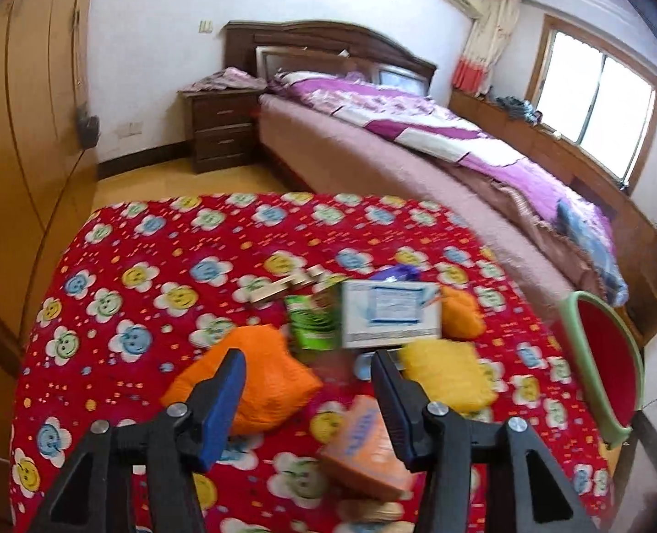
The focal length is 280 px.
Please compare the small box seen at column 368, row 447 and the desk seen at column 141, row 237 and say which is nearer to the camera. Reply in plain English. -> The small box is closest.
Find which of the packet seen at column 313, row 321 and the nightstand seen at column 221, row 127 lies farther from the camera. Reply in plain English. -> The nightstand is further away.
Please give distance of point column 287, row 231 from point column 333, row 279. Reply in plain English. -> Close to 0.08 m.
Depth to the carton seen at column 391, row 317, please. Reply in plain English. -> The depth is 0.21 m.
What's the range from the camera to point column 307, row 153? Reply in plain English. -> About 1.19 m.
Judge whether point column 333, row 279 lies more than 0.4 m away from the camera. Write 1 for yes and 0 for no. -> 0
